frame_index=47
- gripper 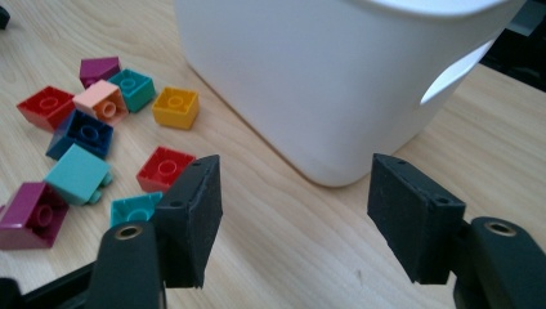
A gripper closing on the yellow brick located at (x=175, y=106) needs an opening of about 3.8 cm.
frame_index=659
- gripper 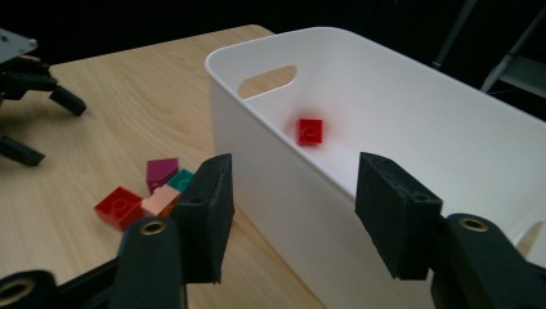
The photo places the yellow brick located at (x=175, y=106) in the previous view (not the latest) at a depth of 25.4 cm.
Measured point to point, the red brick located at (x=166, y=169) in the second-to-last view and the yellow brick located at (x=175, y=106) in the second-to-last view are 7.2 cm apart.
